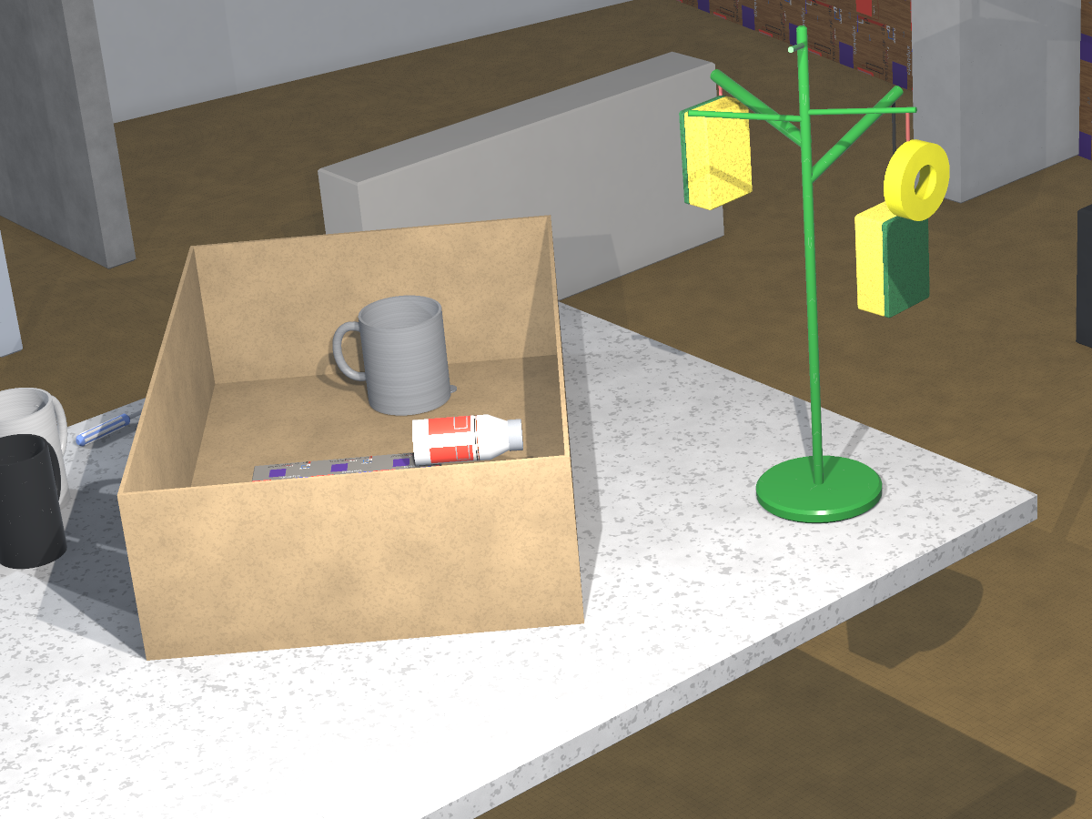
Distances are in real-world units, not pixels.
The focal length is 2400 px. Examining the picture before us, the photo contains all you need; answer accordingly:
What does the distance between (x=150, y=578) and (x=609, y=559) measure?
43.6 cm

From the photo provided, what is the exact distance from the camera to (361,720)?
6.783 ft

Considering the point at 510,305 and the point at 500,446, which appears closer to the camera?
the point at 500,446

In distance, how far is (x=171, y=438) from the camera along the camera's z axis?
240.0 cm

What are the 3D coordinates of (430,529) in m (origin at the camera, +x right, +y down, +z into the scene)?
(-0.102, 0.106, 2.137)

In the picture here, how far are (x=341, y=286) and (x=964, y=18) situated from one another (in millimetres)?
2300

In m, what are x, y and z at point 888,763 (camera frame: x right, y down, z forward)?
(0.437, 0.450, 3.062)

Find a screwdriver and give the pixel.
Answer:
(105, 429)

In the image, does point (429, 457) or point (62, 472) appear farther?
point (62, 472)

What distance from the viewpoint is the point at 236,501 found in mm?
2121

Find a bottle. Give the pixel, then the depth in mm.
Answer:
(464, 439), 2269 mm

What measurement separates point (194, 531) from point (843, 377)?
2148 mm

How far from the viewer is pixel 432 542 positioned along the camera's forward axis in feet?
7.032

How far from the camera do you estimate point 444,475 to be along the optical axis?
2.115 meters

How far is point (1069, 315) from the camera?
4266mm

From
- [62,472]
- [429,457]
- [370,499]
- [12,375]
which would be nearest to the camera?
[370,499]

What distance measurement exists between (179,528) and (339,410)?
52.2 centimetres

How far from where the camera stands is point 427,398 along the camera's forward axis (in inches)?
102.40

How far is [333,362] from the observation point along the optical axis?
2717mm
